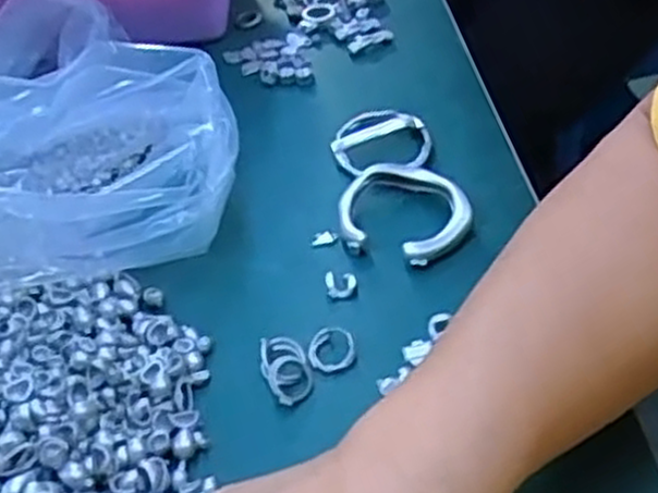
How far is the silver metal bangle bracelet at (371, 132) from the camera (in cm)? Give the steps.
Edges: (329, 148), (430, 134)
True size: about 6.2 cm
Apparent size = sqrt((430 - 329)^2 + (148 - 134)^2) = 102 px
Focal length: about 830 px
Distance = focal length * true size / apparent size = 830 * 6.2 / 102 = 50.5 cm
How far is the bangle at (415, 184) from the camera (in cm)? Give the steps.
Edges: (338, 215), (473, 215)
True size: about 7.3 cm
Apparent size = 473 - 338 = 135 px
Distance = focal length * true size / apparent size = 830 * 7.3 / 135 = 44.9 cm
